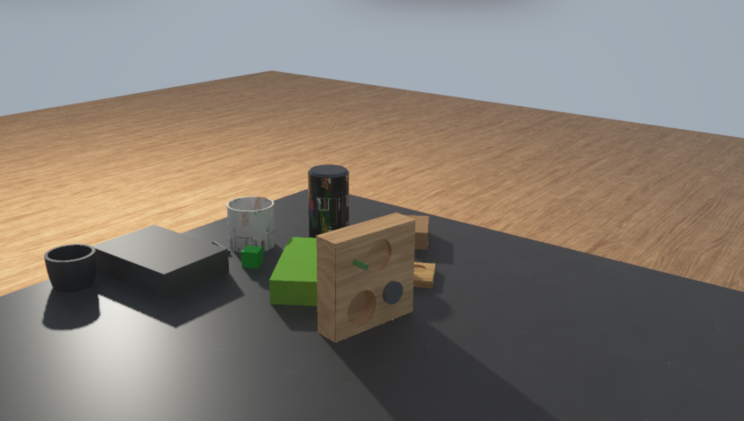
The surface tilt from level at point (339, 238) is 2°.
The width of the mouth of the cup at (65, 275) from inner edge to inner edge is 5.9cm.
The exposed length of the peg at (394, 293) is 0.7cm.
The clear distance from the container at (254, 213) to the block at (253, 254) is 3.0cm.
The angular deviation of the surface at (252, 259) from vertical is 0°.
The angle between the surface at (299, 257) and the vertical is 90°.
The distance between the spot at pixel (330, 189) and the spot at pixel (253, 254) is 16.1cm.
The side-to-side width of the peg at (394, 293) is 3.0cm.
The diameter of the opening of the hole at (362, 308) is 4.8cm.
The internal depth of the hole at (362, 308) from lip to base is 2.1cm.
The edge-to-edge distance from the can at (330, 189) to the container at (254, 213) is 5.6cm.
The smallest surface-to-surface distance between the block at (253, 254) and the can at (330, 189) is 10.2cm.
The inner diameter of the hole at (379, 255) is 4.1cm.
